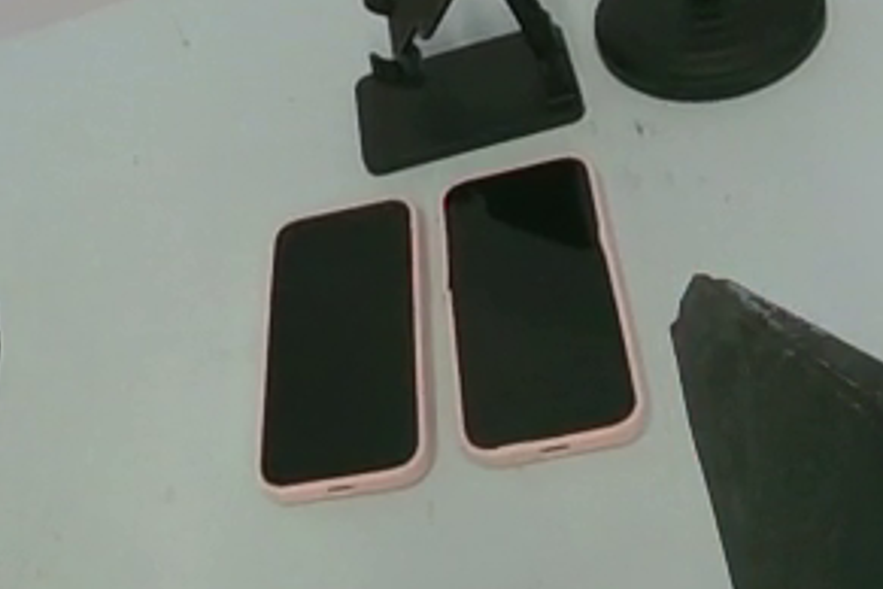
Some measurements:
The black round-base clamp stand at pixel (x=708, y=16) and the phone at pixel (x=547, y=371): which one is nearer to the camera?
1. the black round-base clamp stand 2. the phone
2
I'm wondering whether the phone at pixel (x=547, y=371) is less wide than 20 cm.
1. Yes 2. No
1
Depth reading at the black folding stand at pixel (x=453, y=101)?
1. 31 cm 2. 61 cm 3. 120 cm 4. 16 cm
2
